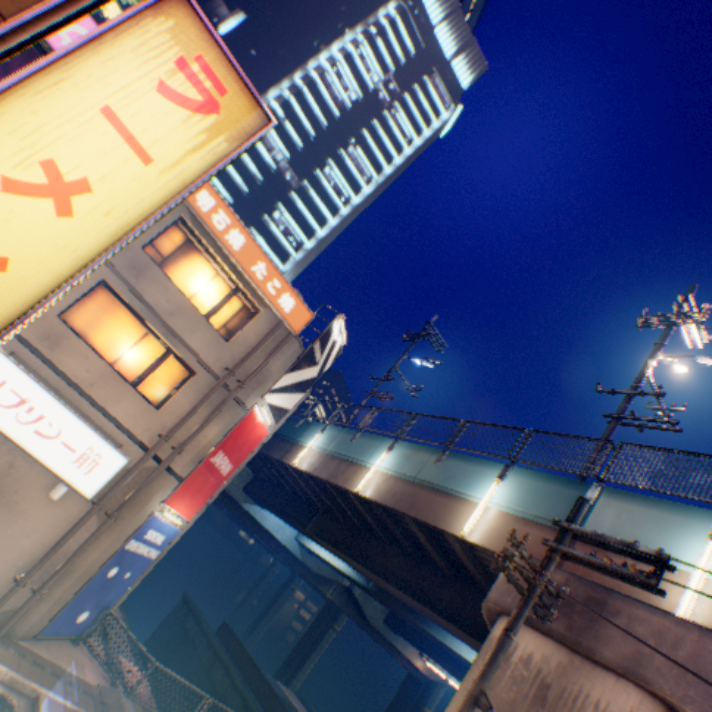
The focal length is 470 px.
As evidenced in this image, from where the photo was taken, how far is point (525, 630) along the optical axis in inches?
351

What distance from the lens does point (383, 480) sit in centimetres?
1627

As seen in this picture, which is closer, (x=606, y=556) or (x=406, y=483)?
(x=606, y=556)

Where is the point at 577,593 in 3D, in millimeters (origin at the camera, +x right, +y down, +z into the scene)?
(4185, 4553, 8882)

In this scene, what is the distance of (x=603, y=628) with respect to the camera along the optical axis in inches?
321

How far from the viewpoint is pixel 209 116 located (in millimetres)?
4465

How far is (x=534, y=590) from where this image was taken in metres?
7.70

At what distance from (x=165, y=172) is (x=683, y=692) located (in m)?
9.73

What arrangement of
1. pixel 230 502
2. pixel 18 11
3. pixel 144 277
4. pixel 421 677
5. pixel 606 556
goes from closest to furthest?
pixel 18 11 < pixel 606 556 < pixel 144 277 < pixel 230 502 < pixel 421 677

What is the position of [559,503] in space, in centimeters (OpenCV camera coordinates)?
(495, 367, 1157)

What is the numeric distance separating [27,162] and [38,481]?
11292 mm

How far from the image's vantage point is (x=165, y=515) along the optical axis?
1471 centimetres

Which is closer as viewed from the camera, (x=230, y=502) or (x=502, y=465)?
(x=502, y=465)

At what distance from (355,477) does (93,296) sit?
1059 cm

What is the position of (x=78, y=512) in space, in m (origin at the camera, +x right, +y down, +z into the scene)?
(-7.75, 4.40, 12.41)

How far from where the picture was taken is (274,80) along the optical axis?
46546 mm

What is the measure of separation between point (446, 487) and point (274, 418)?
7.02 metres

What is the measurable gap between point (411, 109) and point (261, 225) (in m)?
24.1

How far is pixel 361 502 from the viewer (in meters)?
17.9

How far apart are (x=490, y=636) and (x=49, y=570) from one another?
11396 mm

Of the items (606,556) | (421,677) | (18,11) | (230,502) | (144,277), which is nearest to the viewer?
(18,11)

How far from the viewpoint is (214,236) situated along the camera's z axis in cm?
1461

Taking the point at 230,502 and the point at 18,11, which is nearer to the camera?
the point at 18,11
